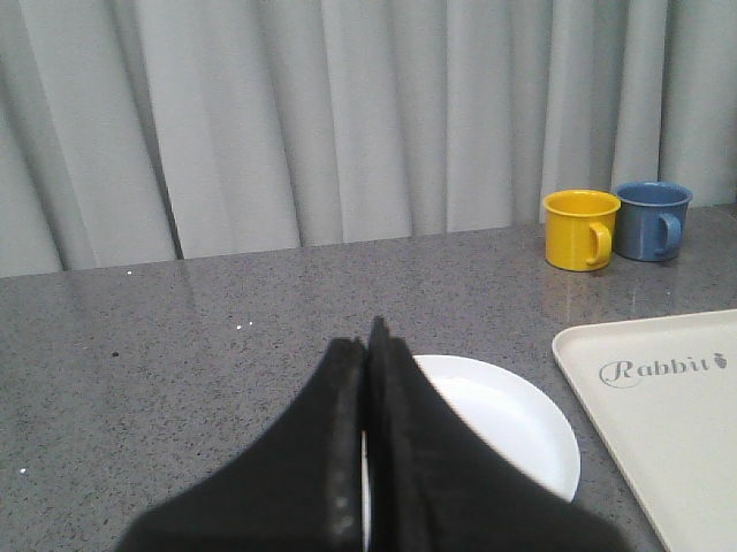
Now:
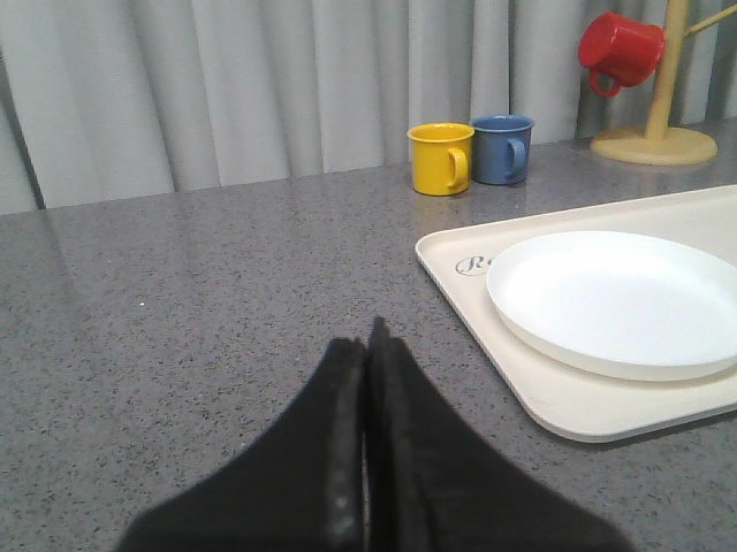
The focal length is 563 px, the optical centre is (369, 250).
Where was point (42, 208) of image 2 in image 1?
[180, 258]
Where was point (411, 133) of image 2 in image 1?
[547, 202]
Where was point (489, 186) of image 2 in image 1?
[635, 263]
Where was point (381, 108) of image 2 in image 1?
[513, 168]
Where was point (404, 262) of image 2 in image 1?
[538, 359]
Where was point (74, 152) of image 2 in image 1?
[212, 208]
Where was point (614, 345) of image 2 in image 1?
out of view
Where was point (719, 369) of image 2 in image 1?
out of view
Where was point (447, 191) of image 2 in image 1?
[585, 267]
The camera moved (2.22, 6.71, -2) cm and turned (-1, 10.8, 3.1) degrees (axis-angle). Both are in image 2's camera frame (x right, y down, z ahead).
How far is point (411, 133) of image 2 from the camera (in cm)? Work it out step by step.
Match in image 1: (547, 202)
Lens distortion: small
Corrected for the turn = (547, 202) rotated by (1, -10.8, -3.1) degrees = (433, 188)
Parallax in y = 188 - 133 = 55 px
Pixels from centre = 188 - 250 = -62 px
Depth = (focal length * move down - pixels from centre * move ahead) / parallax = (563 * 6.71 - (-62) * (-2)) / 55 = (3777.73 - 124) / 55 = 3653.73 / 55 = 66.4 cm
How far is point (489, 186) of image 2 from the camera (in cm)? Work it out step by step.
Match in image 1: (635, 263)
Lens distortion: small
Corrected for the turn = (635, 263) rotated by (1, -10.8, -3.1) degrees = (515, 242)
Parallax in y = 242 - 186 = 56 px
Pixels from centre = 242 - 250 = -8 px
Depth = (focal length * move down - pixels from centre * move ahead) / parallax = (563 * 6.71 - (-8) * (-2)) / 56 = (3777.73 - 16) / 56 = 3761.73 / 56 = 67.2 cm
